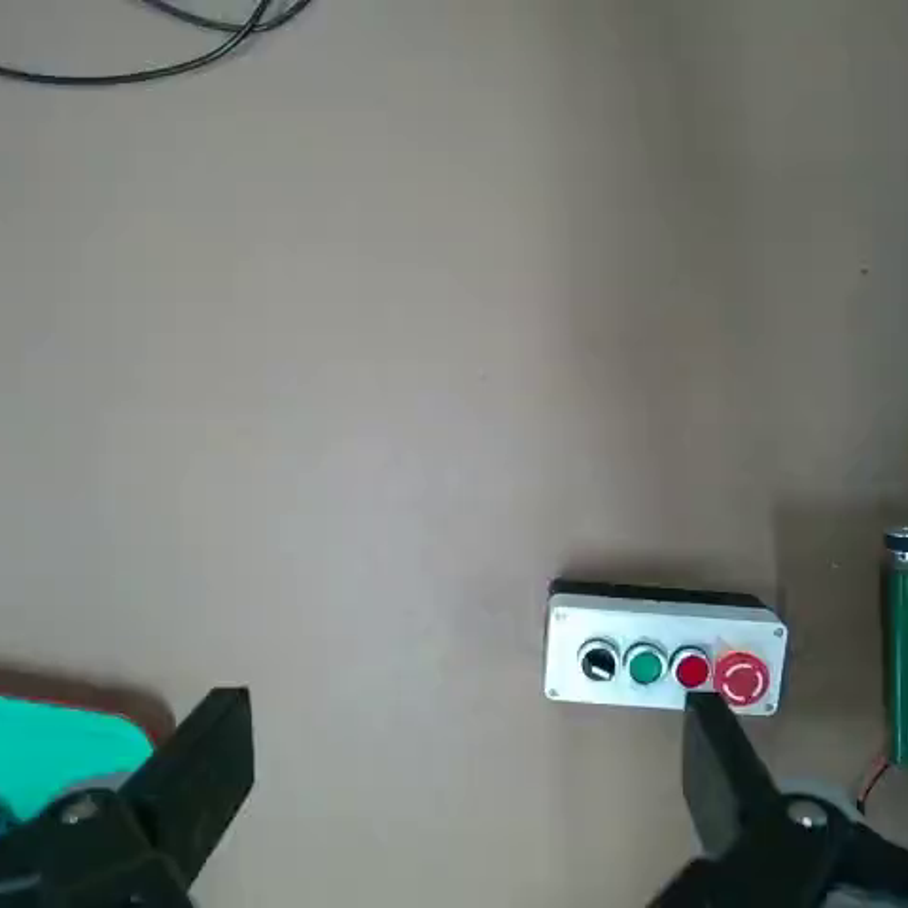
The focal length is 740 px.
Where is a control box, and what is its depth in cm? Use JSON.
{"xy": [661, 627], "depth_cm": 52.6}
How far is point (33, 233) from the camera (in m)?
0.561
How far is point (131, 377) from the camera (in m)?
0.574
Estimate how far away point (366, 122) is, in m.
0.546
